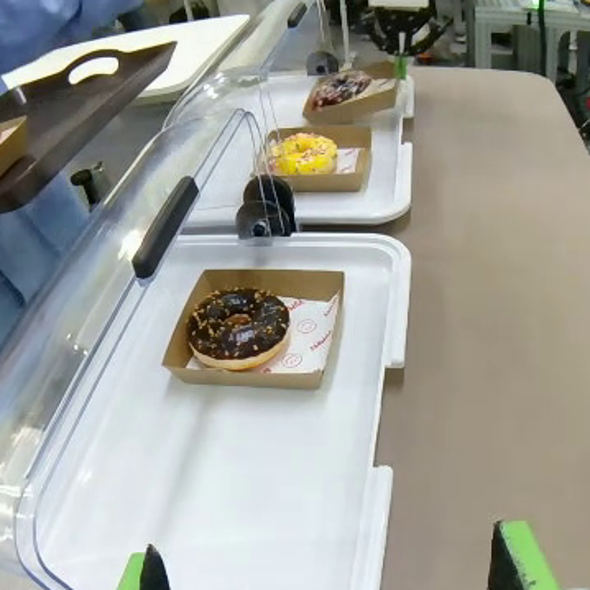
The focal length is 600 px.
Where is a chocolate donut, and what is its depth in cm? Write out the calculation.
Pixel: (237, 326)
Edge pixels: (188, 329), (288, 329)
Apparent span = 288 − 188 = 100 px
Real span ≈ 9.0 cm
Distance = focal length × real span ÷ apparent span = 600 × 9.0 ÷ 100 = 54.0 cm
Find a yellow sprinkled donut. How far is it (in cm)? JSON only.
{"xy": [306, 153], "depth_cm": 71.8}
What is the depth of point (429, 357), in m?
0.51
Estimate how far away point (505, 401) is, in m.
0.47
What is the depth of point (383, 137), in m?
0.78
